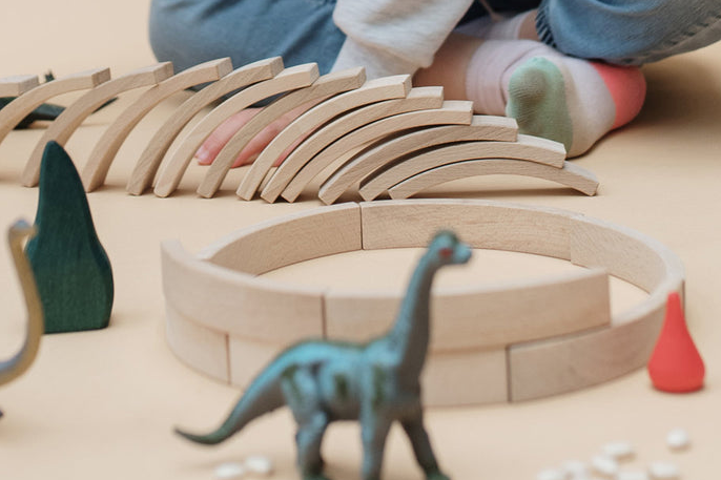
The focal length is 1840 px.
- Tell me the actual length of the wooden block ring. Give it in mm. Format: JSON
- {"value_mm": 239}
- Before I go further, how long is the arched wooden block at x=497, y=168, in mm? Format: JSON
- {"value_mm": 124}
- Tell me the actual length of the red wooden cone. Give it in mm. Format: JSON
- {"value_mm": 46}
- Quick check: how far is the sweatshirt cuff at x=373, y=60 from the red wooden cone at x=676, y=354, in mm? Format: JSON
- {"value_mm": 435}
